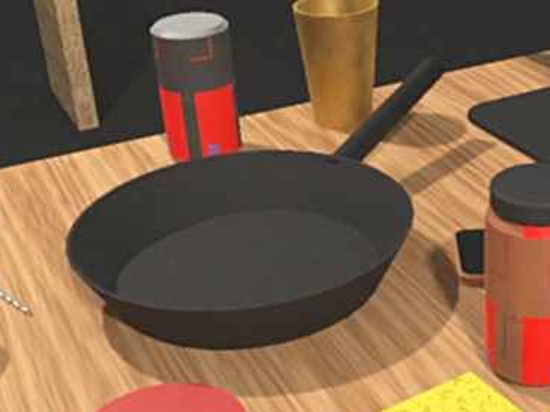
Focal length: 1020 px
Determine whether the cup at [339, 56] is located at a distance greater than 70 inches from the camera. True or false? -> false
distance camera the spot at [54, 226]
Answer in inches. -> The depth is 33.0 inches.
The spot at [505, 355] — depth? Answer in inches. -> The depth is 22.9 inches.
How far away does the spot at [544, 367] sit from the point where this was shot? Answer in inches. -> I'd say 22.6 inches.
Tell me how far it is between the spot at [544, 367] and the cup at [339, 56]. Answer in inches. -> 17.1 inches
